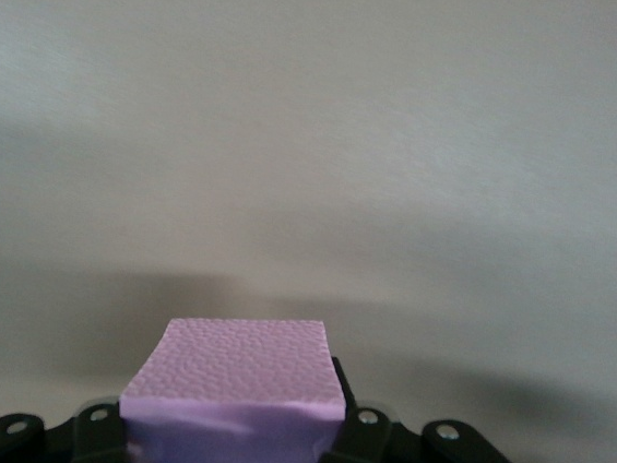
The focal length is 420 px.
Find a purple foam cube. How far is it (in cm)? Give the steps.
Location: (235, 402)
Edge pixels: (120, 402), (344, 402)
Apparent span = 344 - 120 = 224 px
Actual span ≈ 6.1 cm
Distance from the camera = focal length * actual span / apparent span = 420 * 6.1 / 224 = 11.4 cm
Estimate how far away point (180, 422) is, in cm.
11.1
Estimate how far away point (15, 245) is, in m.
0.226
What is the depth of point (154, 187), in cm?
22.8
